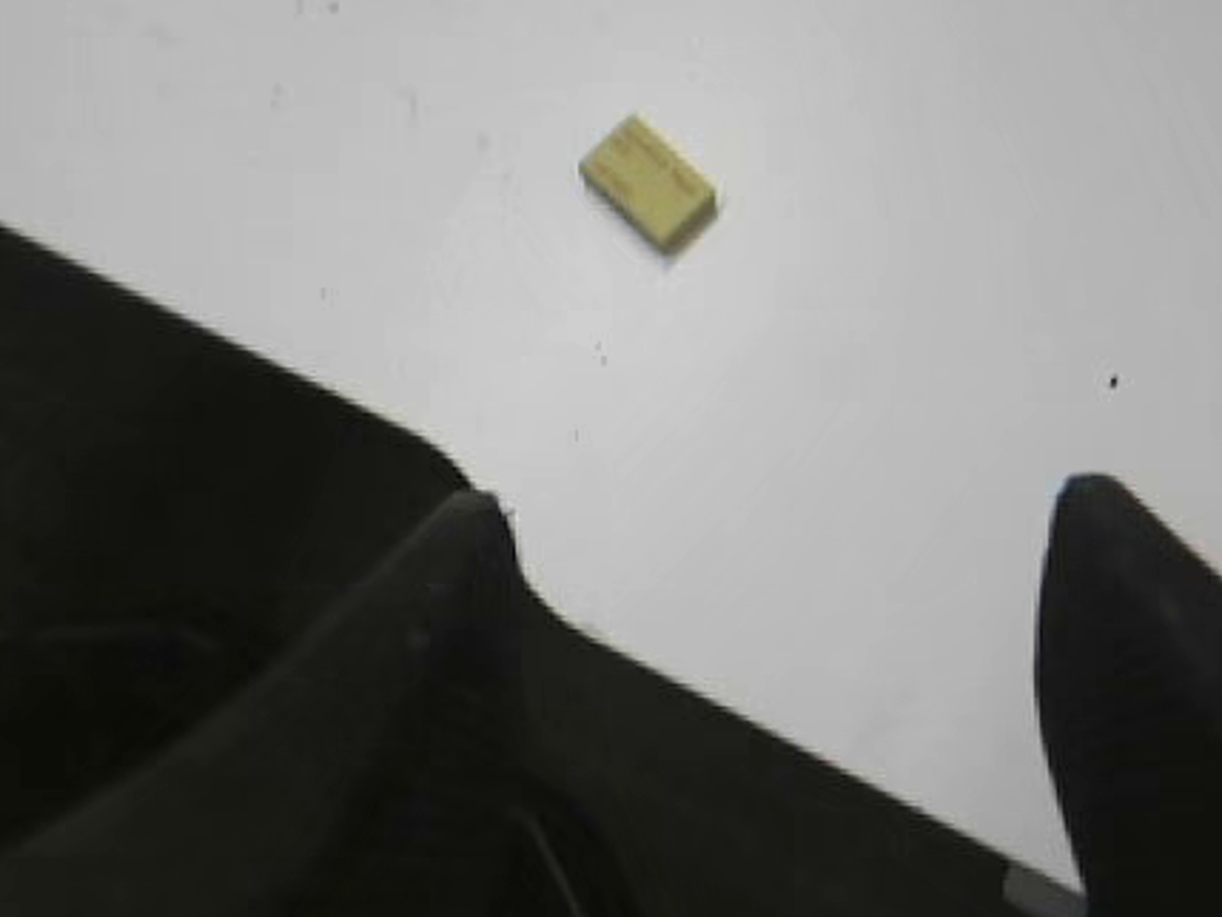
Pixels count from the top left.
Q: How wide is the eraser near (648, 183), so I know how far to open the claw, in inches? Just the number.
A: 0.9
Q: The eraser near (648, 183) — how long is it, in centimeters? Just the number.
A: 3.6
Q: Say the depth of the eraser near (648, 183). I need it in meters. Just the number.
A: 0.368
